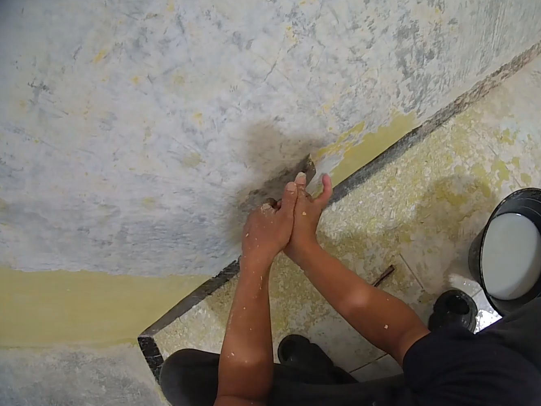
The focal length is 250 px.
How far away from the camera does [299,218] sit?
37.7 cm

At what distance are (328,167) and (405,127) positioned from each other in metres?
0.209

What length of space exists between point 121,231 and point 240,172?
21.3 cm

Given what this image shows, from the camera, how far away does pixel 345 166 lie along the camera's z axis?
500 millimetres

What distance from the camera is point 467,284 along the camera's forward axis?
0.446 metres

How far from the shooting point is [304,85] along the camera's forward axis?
0.924 ft

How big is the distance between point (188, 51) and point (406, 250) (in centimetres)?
60.4

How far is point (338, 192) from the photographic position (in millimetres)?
612

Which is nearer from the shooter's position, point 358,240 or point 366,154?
point 366,154

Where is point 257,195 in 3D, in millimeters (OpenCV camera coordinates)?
(-24, -13, 451)

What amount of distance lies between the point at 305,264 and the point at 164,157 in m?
0.255

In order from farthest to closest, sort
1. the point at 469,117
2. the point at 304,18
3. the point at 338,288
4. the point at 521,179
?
the point at 469,117 → the point at 521,179 → the point at 338,288 → the point at 304,18

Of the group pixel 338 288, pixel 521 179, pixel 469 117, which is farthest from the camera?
pixel 469 117

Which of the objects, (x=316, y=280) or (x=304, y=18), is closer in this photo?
(x=304, y=18)

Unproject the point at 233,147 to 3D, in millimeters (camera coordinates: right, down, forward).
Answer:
(-50, -73, 322)

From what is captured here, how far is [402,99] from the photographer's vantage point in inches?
15.12

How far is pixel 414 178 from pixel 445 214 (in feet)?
0.420

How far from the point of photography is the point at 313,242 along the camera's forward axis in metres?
0.374

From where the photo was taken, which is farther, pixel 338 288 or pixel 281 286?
pixel 281 286

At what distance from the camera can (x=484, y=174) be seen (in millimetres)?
470

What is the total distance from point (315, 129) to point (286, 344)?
579 mm

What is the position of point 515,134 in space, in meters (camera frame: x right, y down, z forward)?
(0.673, -0.213, 0.423)

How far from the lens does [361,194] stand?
24.73 inches
